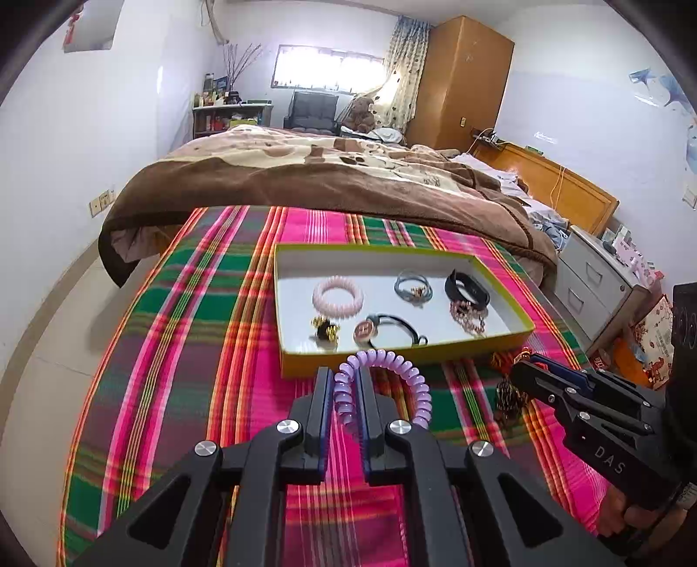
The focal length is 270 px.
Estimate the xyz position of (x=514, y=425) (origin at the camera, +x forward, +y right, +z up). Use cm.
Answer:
(19.4, 15.7, -11.1)

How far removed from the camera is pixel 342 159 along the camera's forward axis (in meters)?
0.971

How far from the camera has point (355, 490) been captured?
144 millimetres

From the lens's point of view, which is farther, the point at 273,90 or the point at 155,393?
the point at 273,90

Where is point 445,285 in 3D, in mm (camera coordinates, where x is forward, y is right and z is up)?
(326, 129, 26)

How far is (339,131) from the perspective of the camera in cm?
218.6

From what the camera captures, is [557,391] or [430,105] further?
[430,105]

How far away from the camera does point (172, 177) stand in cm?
58.5

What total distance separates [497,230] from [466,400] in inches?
32.60

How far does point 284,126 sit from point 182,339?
101.49 inches

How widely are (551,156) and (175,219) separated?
2.128m

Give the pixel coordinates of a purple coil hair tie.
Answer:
(410, 384)

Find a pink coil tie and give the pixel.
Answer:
[338, 298]

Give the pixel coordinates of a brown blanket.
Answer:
(327, 174)

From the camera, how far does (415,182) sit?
0.987 meters

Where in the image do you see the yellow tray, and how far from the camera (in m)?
(465, 350), 0.231 m

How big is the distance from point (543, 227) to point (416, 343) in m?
1.267

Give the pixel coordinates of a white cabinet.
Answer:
(597, 279)

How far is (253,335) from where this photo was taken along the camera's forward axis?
8.83 inches

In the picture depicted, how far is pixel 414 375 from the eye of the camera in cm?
13.5

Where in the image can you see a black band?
(466, 290)

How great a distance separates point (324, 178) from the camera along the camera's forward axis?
77.2cm

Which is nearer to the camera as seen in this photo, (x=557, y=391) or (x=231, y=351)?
(x=557, y=391)
